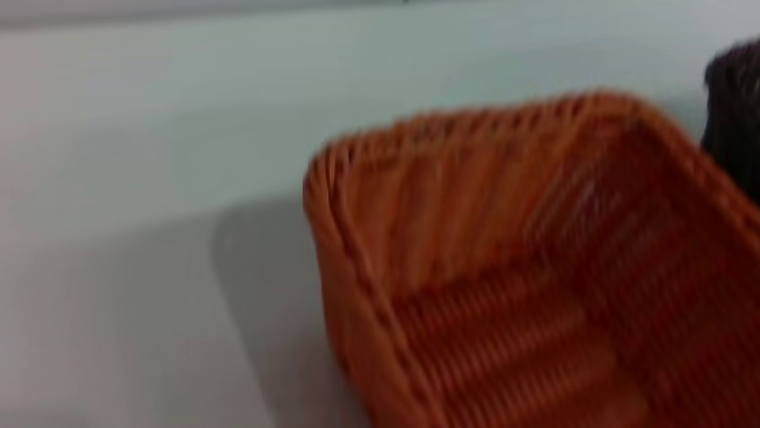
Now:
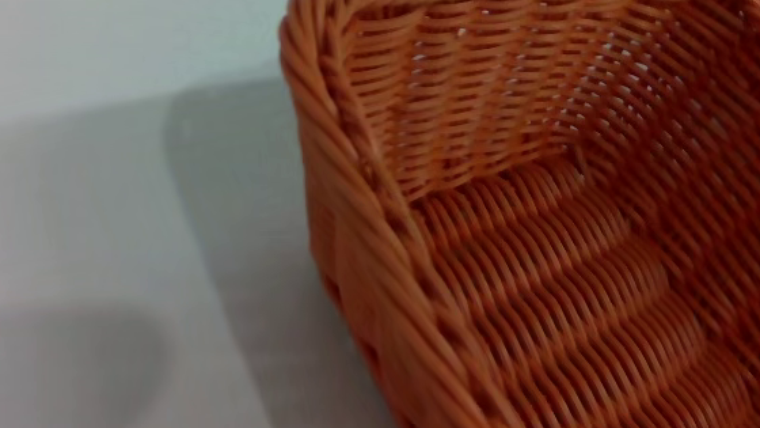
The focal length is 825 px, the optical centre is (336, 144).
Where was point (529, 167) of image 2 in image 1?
[503, 266]
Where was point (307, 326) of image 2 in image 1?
[317, 397]
